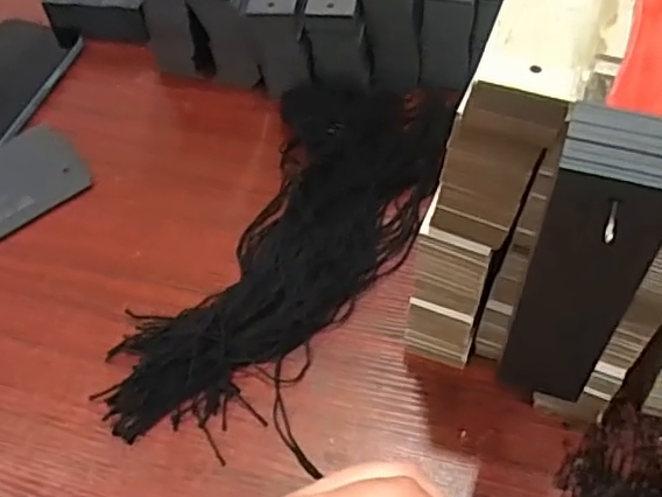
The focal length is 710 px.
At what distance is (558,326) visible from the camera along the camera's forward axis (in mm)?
238

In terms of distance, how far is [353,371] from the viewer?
1.279 ft

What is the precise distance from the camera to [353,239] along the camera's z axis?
0.42 m

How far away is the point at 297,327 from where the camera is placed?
39.8 cm

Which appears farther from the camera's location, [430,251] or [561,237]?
[430,251]

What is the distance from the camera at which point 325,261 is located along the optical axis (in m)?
0.41

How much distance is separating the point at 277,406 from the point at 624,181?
243 mm

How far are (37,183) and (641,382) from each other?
37.8cm

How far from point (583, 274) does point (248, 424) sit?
0.21m

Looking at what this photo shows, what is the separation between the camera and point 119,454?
365 mm

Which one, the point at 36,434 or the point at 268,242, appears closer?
the point at 36,434

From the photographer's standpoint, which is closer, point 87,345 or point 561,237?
point 561,237

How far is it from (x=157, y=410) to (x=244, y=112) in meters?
0.23

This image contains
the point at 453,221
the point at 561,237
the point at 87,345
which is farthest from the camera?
the point at 87,345

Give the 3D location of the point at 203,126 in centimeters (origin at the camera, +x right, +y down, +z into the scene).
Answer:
(-9.1, -8.7, 50.9)

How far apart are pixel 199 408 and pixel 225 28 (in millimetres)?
255

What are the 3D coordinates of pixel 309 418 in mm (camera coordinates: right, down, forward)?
(-11, 89, 375)

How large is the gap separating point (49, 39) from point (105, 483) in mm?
367

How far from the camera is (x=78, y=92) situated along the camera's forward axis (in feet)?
1.71

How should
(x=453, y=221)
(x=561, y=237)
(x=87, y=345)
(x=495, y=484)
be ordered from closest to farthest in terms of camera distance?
(x=561, y=237) → (x=453, y=221) → (x=495, y=484) → (x=87, y=345)

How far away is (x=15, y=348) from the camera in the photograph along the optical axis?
1.343 ft

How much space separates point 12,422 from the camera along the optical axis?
37.7cm

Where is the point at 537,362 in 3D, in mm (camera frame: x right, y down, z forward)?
(75, 41, 259)
